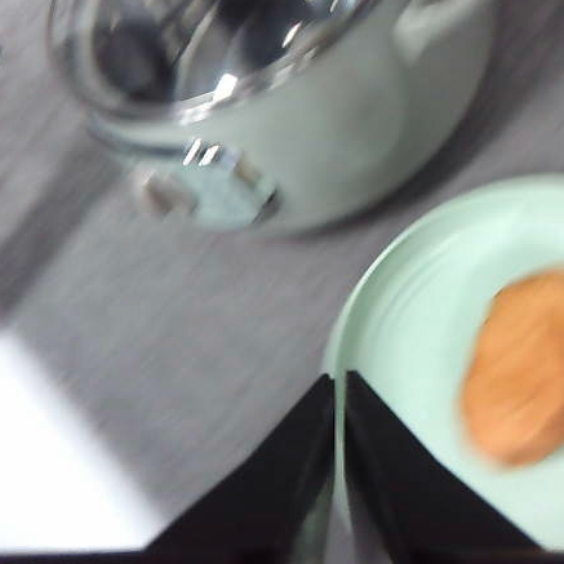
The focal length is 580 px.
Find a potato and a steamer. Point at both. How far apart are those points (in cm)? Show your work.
Potato: pixel (533, 363), depth ≈ 24.6 cm
Steamer: pixel (262, 87), depth ≈ 26.6 cm
Offset across the image ≈ 16.9 cm
Depth offset = 26.6 - 24.6 = 2.0 cm
Total distance = √(offset across the image² + depth offset²) = √(16.9² + 2.0²) = 17.0 cm
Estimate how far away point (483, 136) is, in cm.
37.5
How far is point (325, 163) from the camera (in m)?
0.304
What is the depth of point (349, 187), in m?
0.324
